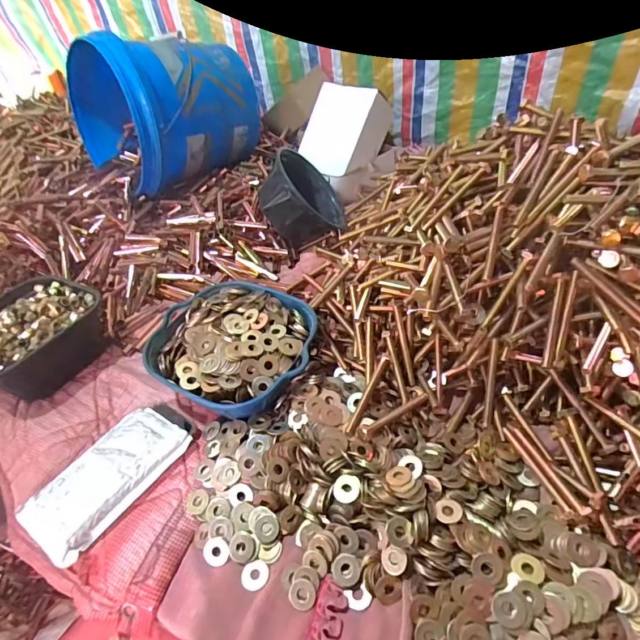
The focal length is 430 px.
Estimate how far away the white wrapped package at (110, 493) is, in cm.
46.7
